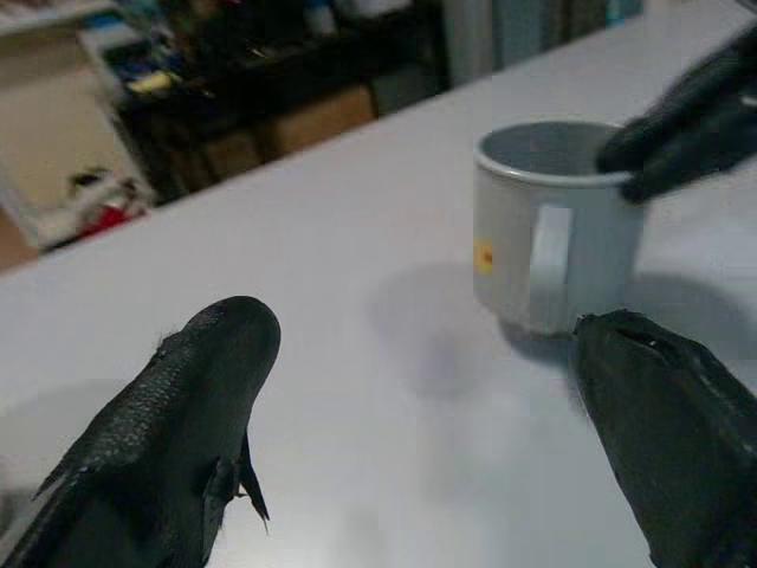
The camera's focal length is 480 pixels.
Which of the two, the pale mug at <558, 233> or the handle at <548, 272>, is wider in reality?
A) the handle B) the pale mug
B) the pale mug

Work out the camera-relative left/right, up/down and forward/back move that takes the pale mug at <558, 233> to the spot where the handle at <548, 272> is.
0.4 cm to the left, 1.5 cm down, 0.0 cm back.

